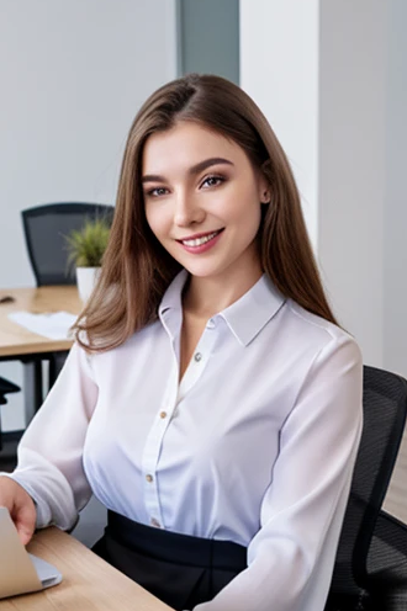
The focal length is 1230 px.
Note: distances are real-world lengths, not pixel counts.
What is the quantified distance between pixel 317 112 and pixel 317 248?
0.53 meters

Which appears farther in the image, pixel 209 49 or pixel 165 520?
pixel 209 49

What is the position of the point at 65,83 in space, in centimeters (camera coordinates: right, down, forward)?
(-70, -113, 619)

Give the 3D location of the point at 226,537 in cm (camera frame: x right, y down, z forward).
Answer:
(3, 33, 176)

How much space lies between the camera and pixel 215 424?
1734 millimetres

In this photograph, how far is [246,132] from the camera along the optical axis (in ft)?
5.90

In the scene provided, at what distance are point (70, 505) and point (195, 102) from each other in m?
0.63

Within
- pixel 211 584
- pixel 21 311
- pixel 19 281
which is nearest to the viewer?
pixel 211 584

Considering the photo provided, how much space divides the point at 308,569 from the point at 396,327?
4.43 metres

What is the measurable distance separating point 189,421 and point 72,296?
10.2 ft

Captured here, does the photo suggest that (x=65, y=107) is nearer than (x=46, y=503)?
No

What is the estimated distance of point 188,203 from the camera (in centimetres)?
178

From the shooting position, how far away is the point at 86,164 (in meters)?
6.28

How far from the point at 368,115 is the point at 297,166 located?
1.15 ft

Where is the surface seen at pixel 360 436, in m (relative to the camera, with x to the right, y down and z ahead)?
(0.24, 0.20, 1.88)

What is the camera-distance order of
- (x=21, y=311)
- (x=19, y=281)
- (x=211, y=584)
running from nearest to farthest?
1. (x=211, y=584)
2. (x=21, y=311)
3. (x=19, y=281)

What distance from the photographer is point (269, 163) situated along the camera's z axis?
1.82 metres

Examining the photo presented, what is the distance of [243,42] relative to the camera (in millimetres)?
5148

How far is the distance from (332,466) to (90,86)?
484 cm

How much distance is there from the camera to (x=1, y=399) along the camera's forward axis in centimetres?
399

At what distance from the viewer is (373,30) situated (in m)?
4.83

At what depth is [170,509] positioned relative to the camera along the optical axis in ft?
5.82

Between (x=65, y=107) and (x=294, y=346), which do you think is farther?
(x=65, y=107)
